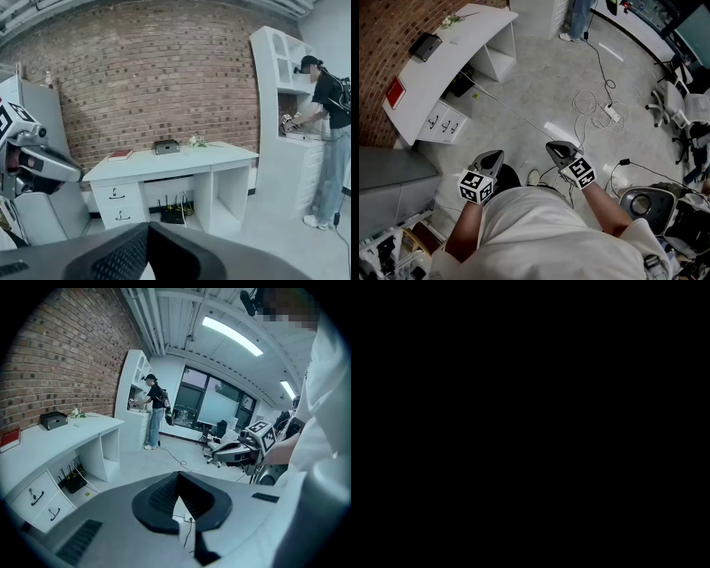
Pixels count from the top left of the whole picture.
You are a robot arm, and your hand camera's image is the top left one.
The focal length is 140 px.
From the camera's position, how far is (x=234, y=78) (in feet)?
4.718

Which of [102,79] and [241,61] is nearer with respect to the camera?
[102,79]

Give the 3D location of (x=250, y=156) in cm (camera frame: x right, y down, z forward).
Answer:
(50.6, 10.2, 88.6)

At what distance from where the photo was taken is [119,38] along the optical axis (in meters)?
1.167

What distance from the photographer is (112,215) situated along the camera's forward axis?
2.691ft

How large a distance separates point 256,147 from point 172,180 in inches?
43.41

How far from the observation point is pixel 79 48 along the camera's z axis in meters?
1.093

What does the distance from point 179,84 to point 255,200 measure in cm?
159.9

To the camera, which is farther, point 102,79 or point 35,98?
point 102,79

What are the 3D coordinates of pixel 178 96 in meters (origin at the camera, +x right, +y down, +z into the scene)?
(0.037, -0.426, 1.356)

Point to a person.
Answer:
(331,142)

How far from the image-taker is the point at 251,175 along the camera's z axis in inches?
63.86

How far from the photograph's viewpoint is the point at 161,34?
1.242 meters

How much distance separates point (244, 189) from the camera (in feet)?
3.390

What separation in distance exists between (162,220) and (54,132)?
138.1 centimetres

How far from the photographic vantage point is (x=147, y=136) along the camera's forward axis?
134.7 centimetres

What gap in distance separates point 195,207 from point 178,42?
1.734 meters

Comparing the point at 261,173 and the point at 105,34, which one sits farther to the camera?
the point at 261,173
